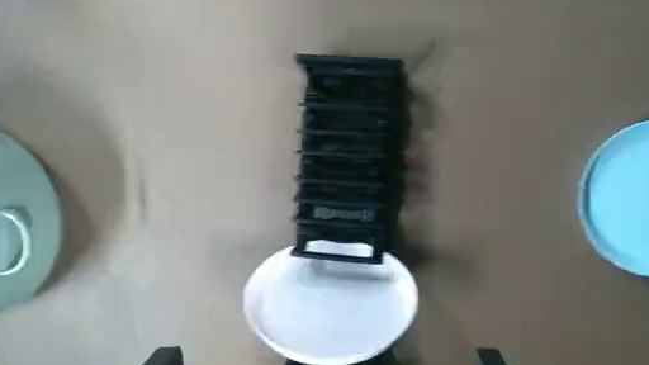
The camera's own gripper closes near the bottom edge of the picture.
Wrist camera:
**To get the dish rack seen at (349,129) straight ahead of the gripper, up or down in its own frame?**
For pointing at the dish rack seen at (349,129), the required vertical shift in the end effector's frame is up.

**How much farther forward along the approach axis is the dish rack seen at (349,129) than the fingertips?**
The forward offset of the dish rack from the gripper's fingertips along the gripper's axis is 43.0 centimetres.

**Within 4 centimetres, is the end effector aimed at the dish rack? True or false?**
False

